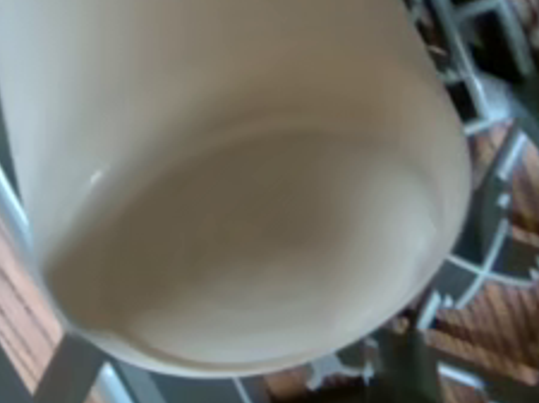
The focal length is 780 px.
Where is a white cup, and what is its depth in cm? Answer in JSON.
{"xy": [240, 140], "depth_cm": 9.5}
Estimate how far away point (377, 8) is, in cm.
10.7
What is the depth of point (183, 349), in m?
0.11
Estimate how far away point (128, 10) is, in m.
0.10
